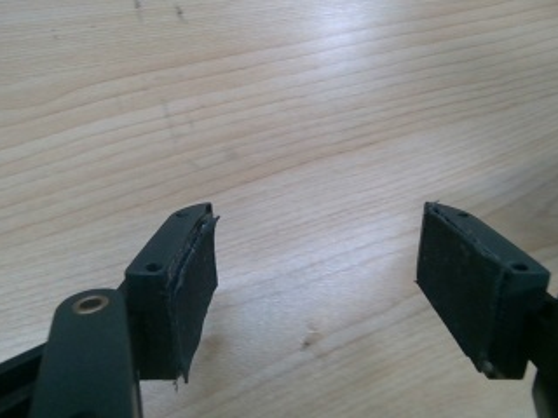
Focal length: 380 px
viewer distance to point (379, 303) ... 5 in
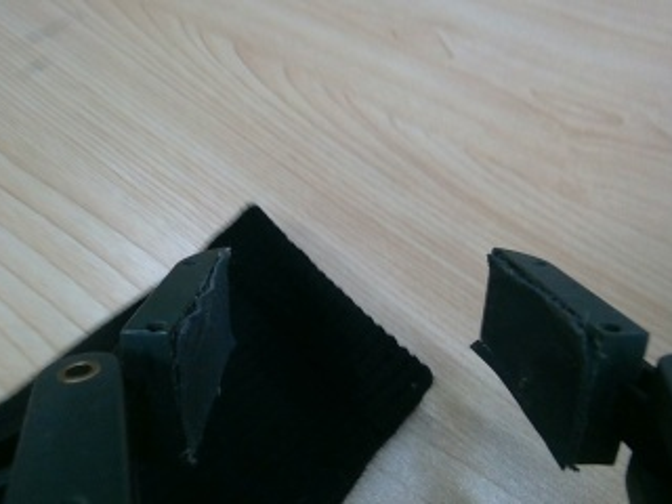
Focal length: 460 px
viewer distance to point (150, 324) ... 3 in
